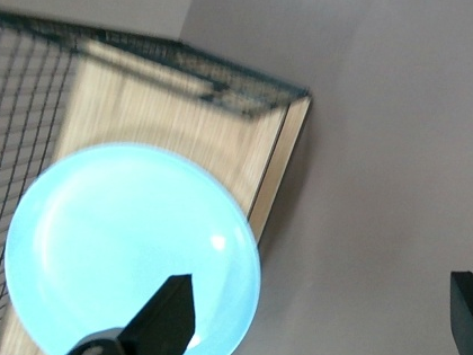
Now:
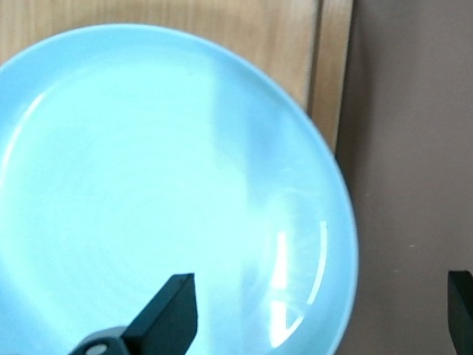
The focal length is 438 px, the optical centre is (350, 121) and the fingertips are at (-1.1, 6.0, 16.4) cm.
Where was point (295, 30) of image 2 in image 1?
[253, 167]
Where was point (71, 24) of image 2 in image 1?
[119, 134]
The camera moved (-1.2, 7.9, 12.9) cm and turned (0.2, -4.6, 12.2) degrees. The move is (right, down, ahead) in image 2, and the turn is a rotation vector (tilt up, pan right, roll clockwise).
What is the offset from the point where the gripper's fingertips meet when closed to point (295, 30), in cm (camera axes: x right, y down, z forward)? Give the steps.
Same point in image 1: (253, 167)
Lens distortion: small
With the camera's turn undone = (253, 167) rotated by (-0.2, 4.6, -12.2) degrees = (301, 183)
Disparity in y = 183 - 30 = 153 px
Pixels from centre = 183 - 121 = 62 px
Depth = (focal length * move down - pixels from centre * move ahead) / disparity = (438 * 7.9 - 62 * 12.9) / 153 = (3460.2 - 799.8) / 153 = 2660.4 / 153 = 17.4 cm
Right of the camera = (x - centre x) * depth / focal length = (295 - 350) * 17.4 / 438 = -2.2 cm
Down from the camera = (y - centre y) * depth / focal length = (30 - 121) * 17.4 / 438 = -3.6 cm
From the fingertips = (right, down, depth) - fingertips = (-2.2, -3.6, 17.4) - (-1.1, 6.0, 16.4) = (-1.1, -9.6, 1.0) cm
Is that point where the fingertips would close? no
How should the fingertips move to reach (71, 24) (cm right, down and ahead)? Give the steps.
Same point in image 1: (119, 134)
Lens distortion: small
With the camera's turn undone = (119, 134) rotated by (-0.2, 4.6, -12.2) degrees = (170, 178)
Disparity in y = 178 - 24 = 154 px
Pixels from centre = 178 - 121 = 57 px
Depth = (focal length * move down - pixels from centre * move ahead) / disparity = (438 * 7.9 - 57 * 12.9) / 154 = (3460.2 - 735.3) / 154 = 2724.9 / 154 = 17.7 cm
Right of the camera = (x - centre x) * depth / focal length = (71 - 350) * 17.7 / 438 = -11.3 cm
Down from the camera = (y - centre y) * depth / focal length = (24 - 121) * 17.7 / 438 = -3.9 cm
From the fingertips = (right, down, depth) - fingertips = (-11.3, -3.9, 17.7) - (-1.1, 6.0, 16.4) = (-10.2, -9.9, 1.3) cm
Is that point where the fingertips would close? no
